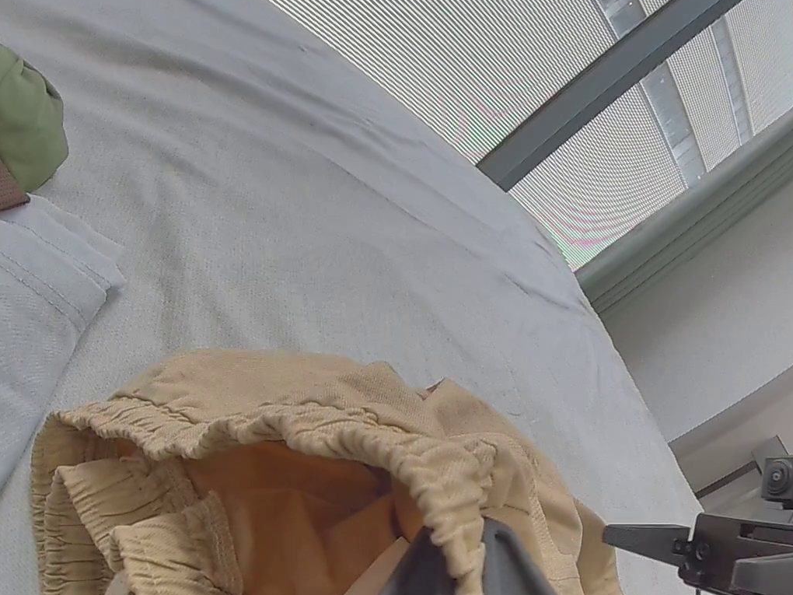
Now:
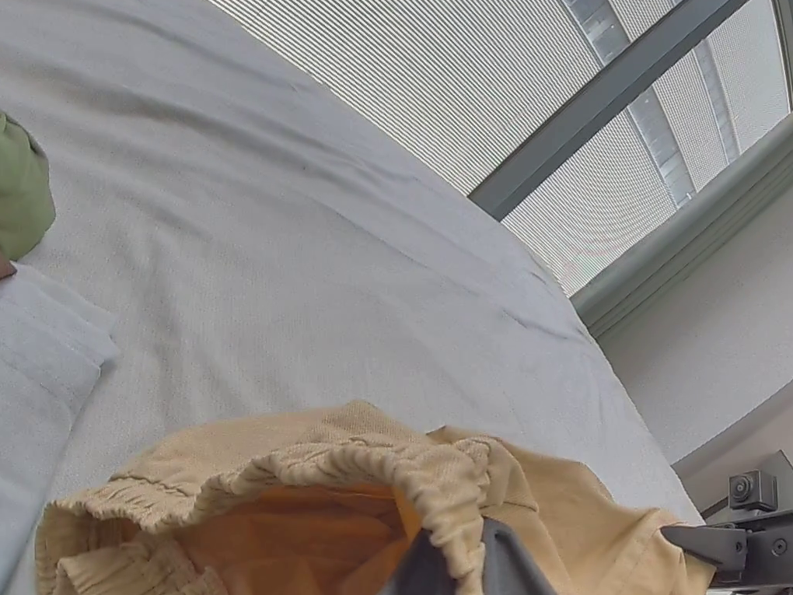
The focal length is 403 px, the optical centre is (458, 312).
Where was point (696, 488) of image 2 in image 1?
[693, 467]
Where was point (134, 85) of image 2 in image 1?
[146, 39]
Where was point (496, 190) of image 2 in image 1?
[504, 160]
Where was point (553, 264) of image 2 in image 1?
[558, 236]
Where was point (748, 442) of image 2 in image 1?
[745, 425]
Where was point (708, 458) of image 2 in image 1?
[706, 438]
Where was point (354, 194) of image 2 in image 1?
[361, 154]
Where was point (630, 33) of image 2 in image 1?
[646, 8]
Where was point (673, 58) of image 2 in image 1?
[689, 35]
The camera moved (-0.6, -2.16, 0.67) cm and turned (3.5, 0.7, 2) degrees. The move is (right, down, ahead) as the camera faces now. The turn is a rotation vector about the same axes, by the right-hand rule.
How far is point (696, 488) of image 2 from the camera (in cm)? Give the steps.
Same point in image 1: (693, 467)
Lens distortion: too large to triangulate
Estimated depth ≈ 209.3 cm
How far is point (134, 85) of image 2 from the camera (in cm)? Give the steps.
Same point in image 1: (146, 39)
Lens distortion: too large to triangulate
Estimated depth ≈ 31.3 cm
